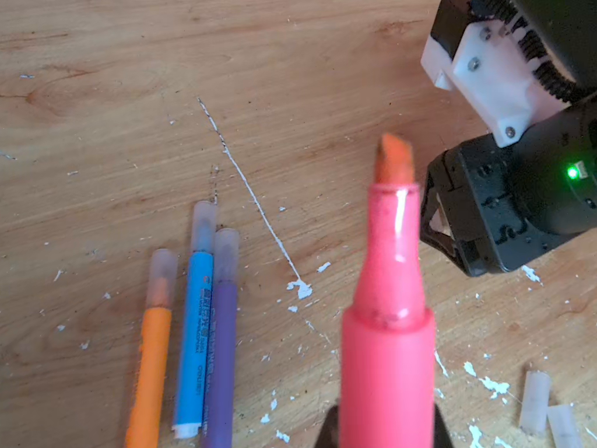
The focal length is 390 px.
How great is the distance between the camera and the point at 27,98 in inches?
13.21

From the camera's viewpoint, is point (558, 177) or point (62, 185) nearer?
point (558, 177)

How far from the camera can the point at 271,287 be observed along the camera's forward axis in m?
0.28

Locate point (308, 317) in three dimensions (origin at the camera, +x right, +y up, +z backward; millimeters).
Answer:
(9, -57, -269)

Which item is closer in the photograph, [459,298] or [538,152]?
[538,152]

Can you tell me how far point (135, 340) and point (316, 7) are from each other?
32.6 cm

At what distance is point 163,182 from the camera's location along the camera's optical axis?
0.31m

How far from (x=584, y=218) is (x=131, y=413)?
247mm

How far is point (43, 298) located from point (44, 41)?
0.21m

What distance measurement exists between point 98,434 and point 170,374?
0.04 metres

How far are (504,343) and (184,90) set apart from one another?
1.026ft

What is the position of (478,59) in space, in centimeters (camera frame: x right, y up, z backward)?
(9.6, 8.2, -19.2)

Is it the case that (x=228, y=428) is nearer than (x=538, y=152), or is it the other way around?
(x=538, y=152)

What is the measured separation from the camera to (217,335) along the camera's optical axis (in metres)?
0.25

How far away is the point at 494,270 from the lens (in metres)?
0.19

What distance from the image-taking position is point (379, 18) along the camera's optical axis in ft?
1.30

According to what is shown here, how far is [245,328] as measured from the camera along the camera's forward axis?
266 mm

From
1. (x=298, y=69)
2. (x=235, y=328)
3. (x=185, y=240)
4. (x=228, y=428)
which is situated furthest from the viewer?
(x=298, y=69)

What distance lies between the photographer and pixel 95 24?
1.221 feet

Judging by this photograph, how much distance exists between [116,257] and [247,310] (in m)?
0.09

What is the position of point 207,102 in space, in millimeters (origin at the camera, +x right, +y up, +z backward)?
(-71, 95, -341)

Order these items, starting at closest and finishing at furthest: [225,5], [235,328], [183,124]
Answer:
[235,328] → [183,124] → [225,5]

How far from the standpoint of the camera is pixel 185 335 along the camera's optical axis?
0.25m
